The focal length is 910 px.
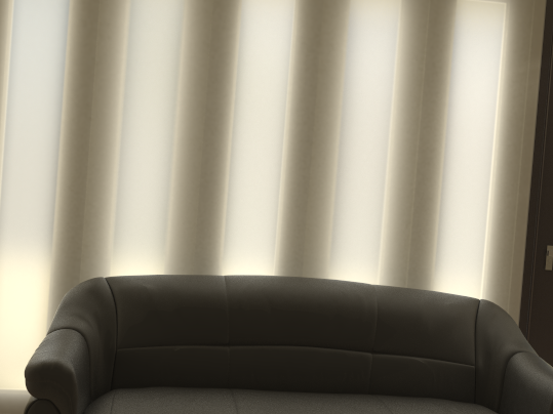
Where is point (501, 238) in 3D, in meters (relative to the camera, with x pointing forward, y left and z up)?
(4.75, -1.18, -0.16)

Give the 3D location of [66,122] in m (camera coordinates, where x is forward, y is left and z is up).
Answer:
(4.44, 1.03, 0.41)

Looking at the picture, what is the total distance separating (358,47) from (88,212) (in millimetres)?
1583

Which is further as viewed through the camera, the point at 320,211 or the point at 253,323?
the point at 320,211

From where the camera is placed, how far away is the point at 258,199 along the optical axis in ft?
15.0

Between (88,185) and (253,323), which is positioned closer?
(253,323)

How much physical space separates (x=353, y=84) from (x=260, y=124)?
52cm

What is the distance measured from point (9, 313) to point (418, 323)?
198 cm

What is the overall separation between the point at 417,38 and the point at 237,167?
113 cm

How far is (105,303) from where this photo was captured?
418 cm

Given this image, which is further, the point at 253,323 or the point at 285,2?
the point at 285,2

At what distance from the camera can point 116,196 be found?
177 inches

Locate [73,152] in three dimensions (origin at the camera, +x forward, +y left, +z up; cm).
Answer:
(445, 99, 27)

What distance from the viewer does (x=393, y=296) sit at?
437cm

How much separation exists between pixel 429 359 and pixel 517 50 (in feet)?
5.49

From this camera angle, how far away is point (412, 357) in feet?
14.0

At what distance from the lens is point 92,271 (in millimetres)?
4497

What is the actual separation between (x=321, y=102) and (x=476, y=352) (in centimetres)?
144

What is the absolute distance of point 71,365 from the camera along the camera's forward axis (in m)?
3.55

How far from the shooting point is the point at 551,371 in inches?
158

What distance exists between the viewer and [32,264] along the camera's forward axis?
4.46 m
